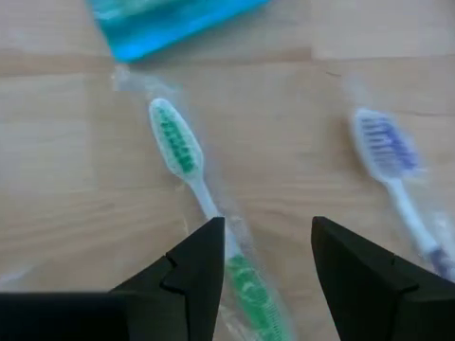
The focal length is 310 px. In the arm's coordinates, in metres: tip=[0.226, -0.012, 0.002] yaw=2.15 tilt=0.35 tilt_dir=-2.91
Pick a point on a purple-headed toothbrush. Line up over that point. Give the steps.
Purple-headed toothbrush: pixel (382, 144)
Spot straight below the gripper: (258, 219)
Gap right in the picture ≈ 0.053 m
Gap up in the picture ≈ 0.030 m
Picture right, in the arm's axes = (cos(yaw), sin(yaw)) = (cos(2.15), sin(2.15)) = (-0.547, 0.837)
Picture up, in the arm's axes = (-sin(yaw), cos(yaw)) = (-0.837, -0.547)
Move = gap right * picture right + gap up * picture up = 0.053 * (-0.547, 0.837) + 0.030 * (-0.837, -0.547) = (-0.054, 0.028) m
Goal = tip + move = (0.226, -0.012) + (-0.054, 0.028) = (0.172, 0.016) m
Distance to move = sqrt((-0.054)^2 + 0.028^2) = 0.061 m
Already lined up (within 0.02 m)? 0.061 >= 0.02, so no
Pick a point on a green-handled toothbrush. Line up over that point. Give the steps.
Green-handled toothbrush: pixel (208, 205)
Spot straight below the gripper: (258, 219)
Gap right in the picture ≈ -0.020 m
Gap up in the picture ≈ 0.006 m
Picture right, in the arm's axes = (cos(yaw), sin(yaw)) = (cos(2.15), sin(2.15)) = (-0.547, 0.837)
Picture up, in the arm's axes = (-sin(yaw), cos(yaw)) = (-0.837, -0.547)
Move = gap right * picture right + gap up * picture up = -0.020 * (-0.547, 0.837) + 0.006 * (-0.837, -0.547) = (0.006, -0.020) m
Goal = tip + move = (0.226, -0.012) + (0.006, -0.020) = (0.232, -0.032) m
Distance to move = sqrt(0.006^2 + (-0.020)^2) = 0.021 m
Already lined up (within 0.02 m)? 0.021 >= 0.02, so no
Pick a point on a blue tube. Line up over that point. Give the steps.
Blue tube: pixel (170, 19)
Spot straight below the gripper: (258, 219)
Gap right in the picture ≈ -0.034 m
Gap up in the picture ≈ 0.077 m
Picture right, in the arm's axes = (cos(yaw), sin(yaw)) = (cos(2.15), sin(2.15)) = (-0.547, 0.837)
Picture up, in the arm's axes = (-sin(yaw), cos(yaw)) = (-0.837, -0.547)
Move = gap right * picture right + gap up * picture up = -0.034 * (-0.547, 0.837) + 0.077 * (-0.837, -0.547) = (-0.046, -0.071) m
Goal = tip + move = (0.226, -0.012) + (-0.046, -0.071) = (0.180, -0.083) m
Distance to move = sqrt((-0.046)^2 + (-0.071)^2) = 0.085 m
Already lined up (within 0.02 m)? 0.085 >= 0.02, so no
